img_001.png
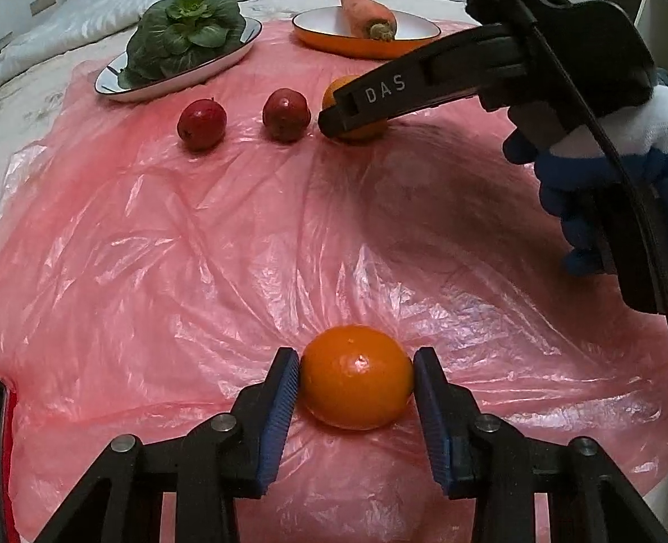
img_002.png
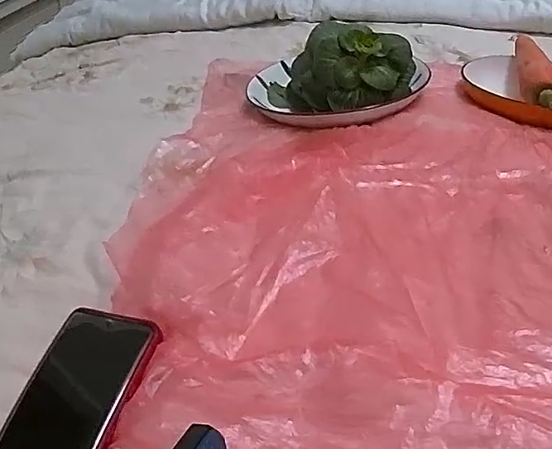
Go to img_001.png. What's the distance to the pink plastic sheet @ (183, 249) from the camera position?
15.3 centimeters.
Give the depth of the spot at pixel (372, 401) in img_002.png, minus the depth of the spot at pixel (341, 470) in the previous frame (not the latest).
11.8 centimeters.
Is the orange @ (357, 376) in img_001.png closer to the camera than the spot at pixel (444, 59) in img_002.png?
Yes.
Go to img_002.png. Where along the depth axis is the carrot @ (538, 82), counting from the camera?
43.0 centimeters.
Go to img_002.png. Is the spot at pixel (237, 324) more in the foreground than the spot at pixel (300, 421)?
No.
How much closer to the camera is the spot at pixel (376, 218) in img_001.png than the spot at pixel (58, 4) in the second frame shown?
172.8 centimeters.
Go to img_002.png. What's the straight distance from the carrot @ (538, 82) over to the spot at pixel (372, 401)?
36.6 centimeters.
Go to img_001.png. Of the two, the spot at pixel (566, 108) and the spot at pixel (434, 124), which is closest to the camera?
The spot at pixel (566, 108).
